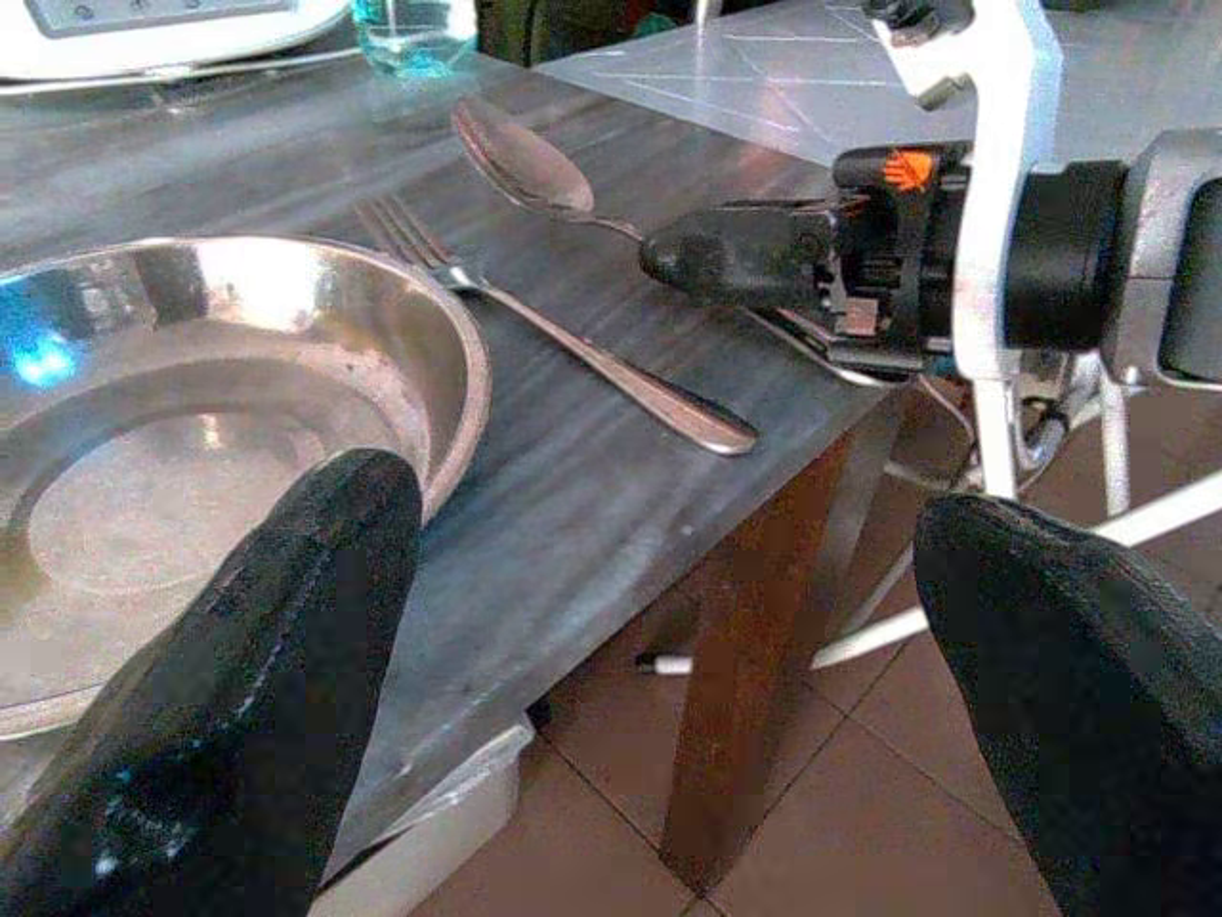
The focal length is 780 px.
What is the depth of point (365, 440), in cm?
21.0
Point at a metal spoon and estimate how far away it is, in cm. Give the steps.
Pixel: (520, 163)
Edge pixels: (453, 110), (596, 224)
Span in pixels = sqrt((596 - 453)^2 + (224 - 110)^2) = 183 px
True span: about 7.2 cm
Depth = focal length * true span / span in pixels = 780 * 7.2 / 183 = 30.7 cm
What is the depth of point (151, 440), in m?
0.212
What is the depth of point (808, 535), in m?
0.396
